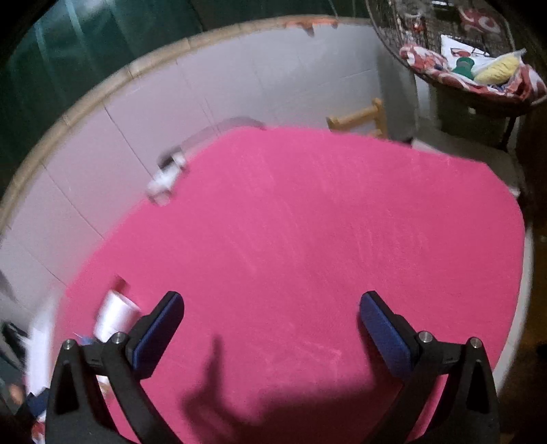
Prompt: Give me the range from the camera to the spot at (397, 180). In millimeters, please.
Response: That's 180 mm.

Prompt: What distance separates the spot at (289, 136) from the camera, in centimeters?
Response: Somewhere near 33.3 cm.

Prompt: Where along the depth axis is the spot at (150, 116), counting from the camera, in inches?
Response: Estimated at 14.7 in.

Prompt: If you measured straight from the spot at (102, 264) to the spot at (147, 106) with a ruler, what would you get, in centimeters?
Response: Straight line: 36.3 cm.

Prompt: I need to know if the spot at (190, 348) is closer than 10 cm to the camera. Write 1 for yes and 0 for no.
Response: 0

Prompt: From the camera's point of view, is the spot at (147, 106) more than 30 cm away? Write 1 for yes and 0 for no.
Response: 1

